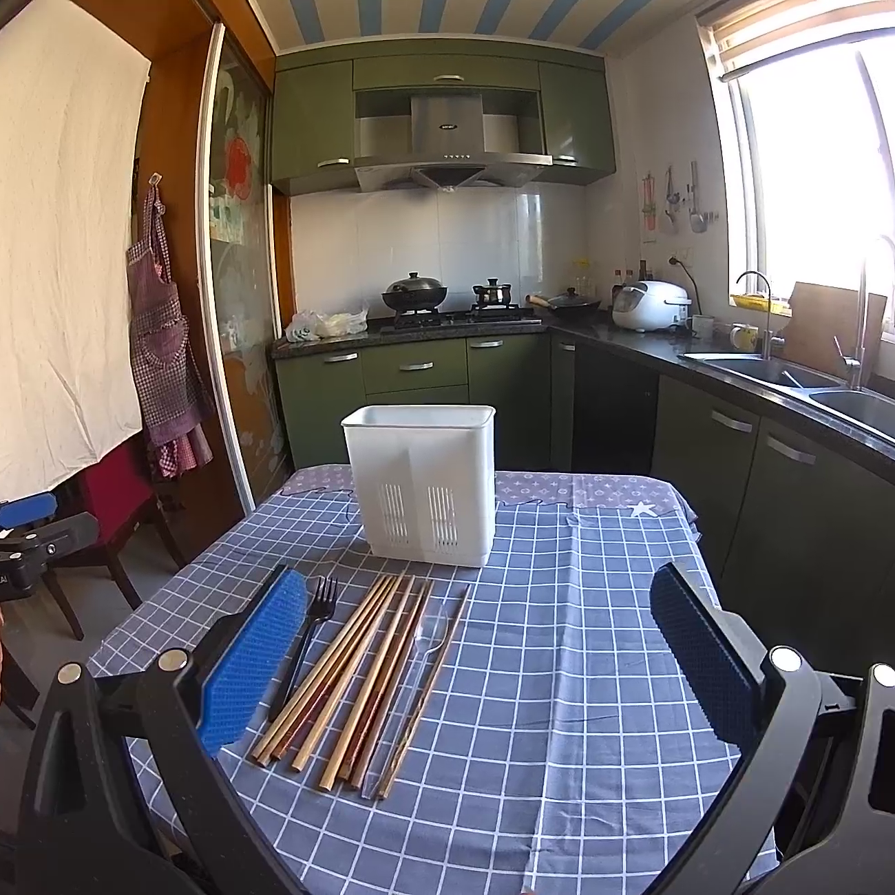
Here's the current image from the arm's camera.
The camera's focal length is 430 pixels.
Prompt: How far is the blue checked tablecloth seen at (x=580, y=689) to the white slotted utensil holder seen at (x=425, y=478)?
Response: 9.2 inches

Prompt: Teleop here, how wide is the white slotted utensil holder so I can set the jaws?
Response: 5.6 inches

